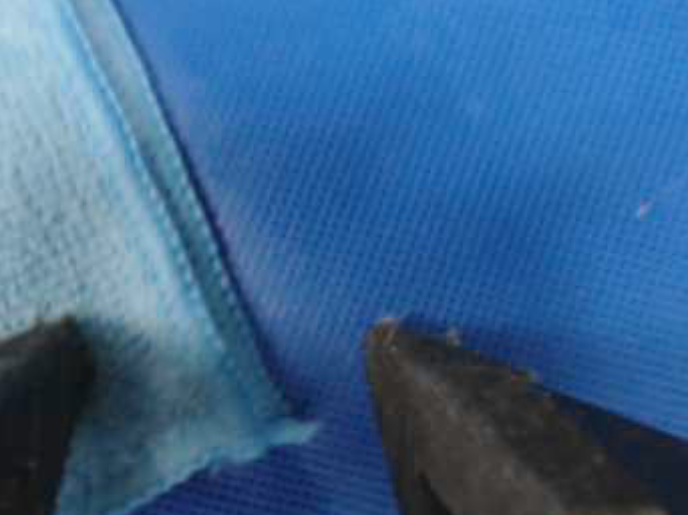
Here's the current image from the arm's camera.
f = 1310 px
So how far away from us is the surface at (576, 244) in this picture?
around 14.9 centimetres
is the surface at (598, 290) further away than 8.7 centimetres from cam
yep
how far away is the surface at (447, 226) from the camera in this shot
around 14.8 centimetres
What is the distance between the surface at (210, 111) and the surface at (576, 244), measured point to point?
around 4.4 centimetres
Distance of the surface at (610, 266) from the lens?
around 14.9 centimetres
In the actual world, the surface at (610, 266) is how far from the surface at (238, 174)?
around 4.3 centimetres
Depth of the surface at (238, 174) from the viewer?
around 14.7 centimetres
